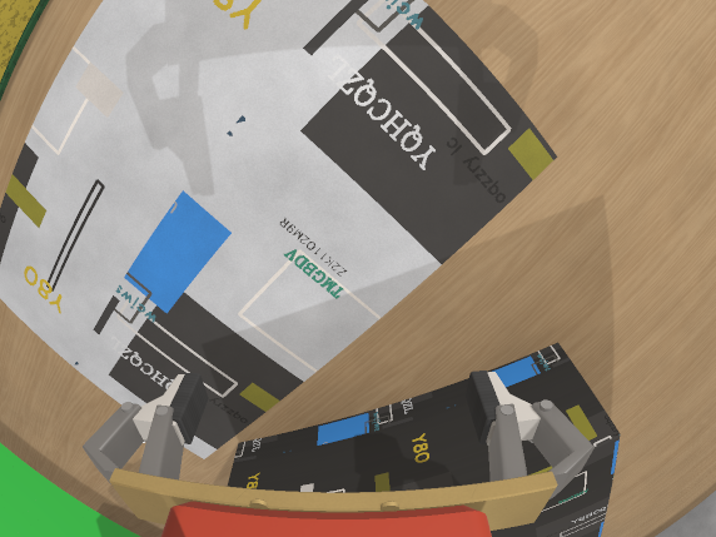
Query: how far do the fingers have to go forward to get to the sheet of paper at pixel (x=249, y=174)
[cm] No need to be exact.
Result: 6cm.
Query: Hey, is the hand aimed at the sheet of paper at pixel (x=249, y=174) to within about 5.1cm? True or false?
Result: False.
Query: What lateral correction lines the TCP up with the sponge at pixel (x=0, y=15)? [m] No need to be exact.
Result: 0.15m to the left.
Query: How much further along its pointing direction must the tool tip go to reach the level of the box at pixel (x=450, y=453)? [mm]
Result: 10mm.
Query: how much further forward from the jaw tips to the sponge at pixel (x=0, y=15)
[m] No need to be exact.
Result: 0.03m.
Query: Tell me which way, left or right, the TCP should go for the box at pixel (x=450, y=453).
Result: Right.
